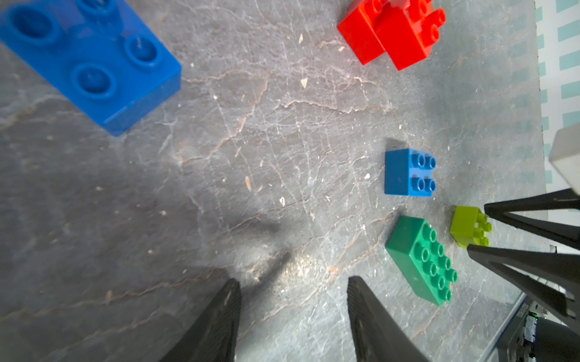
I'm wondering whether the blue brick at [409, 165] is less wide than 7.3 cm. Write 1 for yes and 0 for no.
1

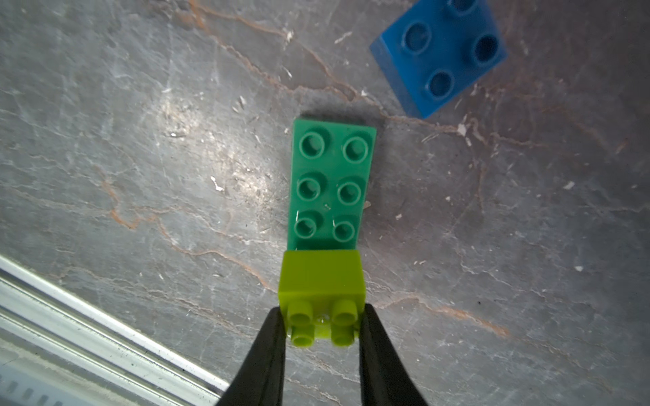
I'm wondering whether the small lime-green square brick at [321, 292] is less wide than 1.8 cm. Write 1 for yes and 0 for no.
0

